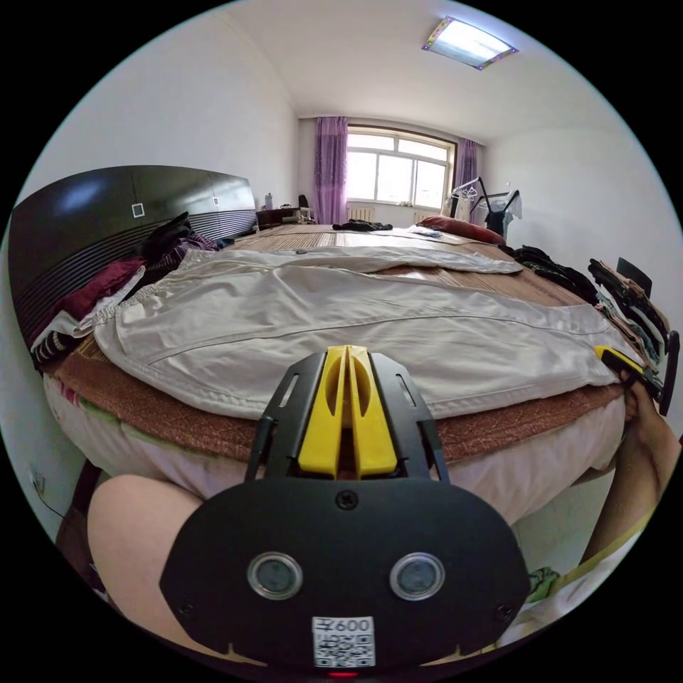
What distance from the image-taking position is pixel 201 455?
17.4 centimetres

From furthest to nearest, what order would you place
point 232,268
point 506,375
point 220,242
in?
1. point 220,242
2. point 232,268
3. point 506,375

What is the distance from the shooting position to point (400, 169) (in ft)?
13.541

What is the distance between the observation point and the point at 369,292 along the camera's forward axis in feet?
1.647

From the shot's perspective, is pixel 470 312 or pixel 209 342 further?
pixel 470 312

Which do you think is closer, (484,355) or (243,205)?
(484,355)

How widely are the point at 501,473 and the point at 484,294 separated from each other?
0.547 meters

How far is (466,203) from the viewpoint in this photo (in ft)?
10.600

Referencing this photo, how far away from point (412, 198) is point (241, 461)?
647.7cm

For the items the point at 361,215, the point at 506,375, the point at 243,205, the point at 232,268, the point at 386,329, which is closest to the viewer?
the point at 506,375

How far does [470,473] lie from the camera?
0.552 feet

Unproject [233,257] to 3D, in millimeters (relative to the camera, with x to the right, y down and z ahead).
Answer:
(-440, -356, 669)

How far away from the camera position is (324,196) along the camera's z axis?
4516 millimetres

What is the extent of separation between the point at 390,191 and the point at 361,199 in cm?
87.4

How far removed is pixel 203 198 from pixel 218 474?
245.3 centimetres

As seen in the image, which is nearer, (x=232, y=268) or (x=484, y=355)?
(x=484, y=355)

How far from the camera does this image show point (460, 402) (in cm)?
22.2

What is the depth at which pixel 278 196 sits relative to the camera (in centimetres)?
369.9

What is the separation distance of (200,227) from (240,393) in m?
2.193

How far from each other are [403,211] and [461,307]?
588.5cm

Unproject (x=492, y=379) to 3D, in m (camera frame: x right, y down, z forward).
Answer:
(0.215, 0.046, 0.247)

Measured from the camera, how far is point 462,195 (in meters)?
3.160

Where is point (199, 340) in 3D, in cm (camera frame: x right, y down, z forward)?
(-25.4, -1.3, 29.4)
